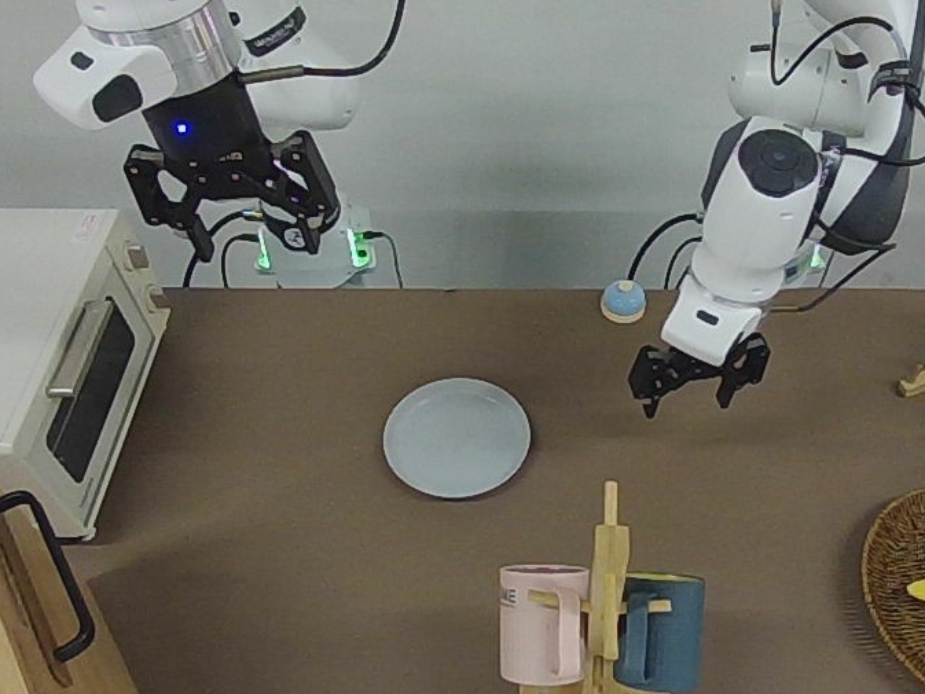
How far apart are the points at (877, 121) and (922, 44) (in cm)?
7.9
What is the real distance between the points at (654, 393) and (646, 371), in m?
0.045
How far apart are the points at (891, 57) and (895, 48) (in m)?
0.008
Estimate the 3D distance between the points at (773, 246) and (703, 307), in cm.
9.1
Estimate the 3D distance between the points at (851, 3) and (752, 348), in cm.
34.1
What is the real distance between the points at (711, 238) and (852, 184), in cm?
14.0
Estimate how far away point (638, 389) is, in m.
0.916
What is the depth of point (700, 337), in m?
0.786
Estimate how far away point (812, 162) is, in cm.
70.6
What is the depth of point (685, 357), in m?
0.892
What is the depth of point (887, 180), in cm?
75.8
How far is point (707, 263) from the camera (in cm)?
78.0
